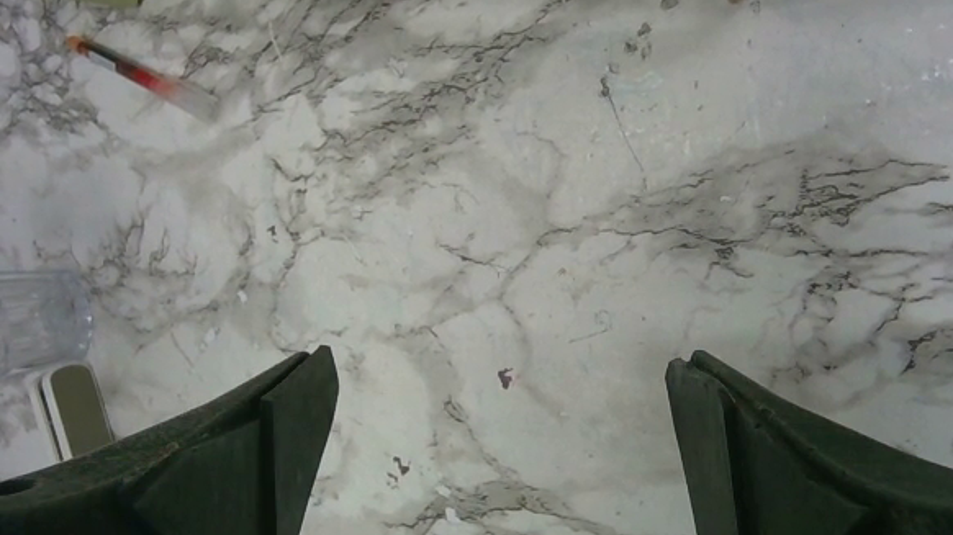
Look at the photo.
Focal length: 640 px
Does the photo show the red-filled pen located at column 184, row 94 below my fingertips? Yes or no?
No.
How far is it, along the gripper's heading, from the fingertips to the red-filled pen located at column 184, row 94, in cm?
21.5 cm from the fingertips.
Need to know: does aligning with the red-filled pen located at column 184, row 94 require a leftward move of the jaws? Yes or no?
Yes
